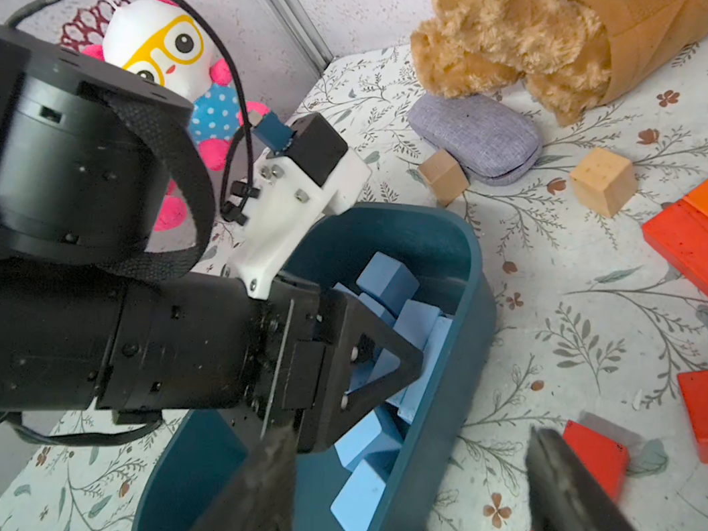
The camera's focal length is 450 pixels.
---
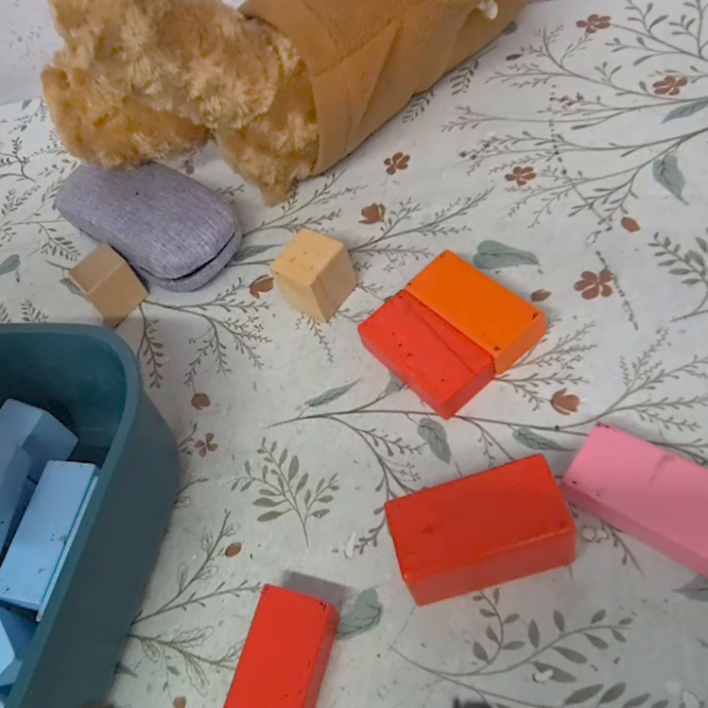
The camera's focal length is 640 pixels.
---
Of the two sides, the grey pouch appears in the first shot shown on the right.
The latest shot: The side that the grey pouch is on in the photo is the left.
